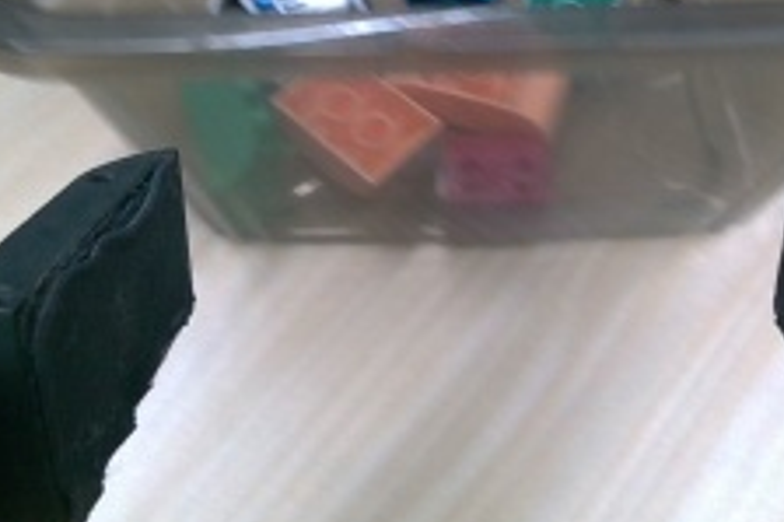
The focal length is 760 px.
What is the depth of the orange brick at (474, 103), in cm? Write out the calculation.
Real size ~ 3.3 cm
Endpoints: (418, 103), (561, 103)
Size in pixels = 561 - 418 = 143 px
Distance from the camera = focal length * real size / size in pixels = 760 * 3.3 / 143 = 17.5 cm
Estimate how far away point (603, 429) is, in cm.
22.4
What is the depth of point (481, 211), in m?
0.237
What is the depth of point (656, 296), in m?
0.245
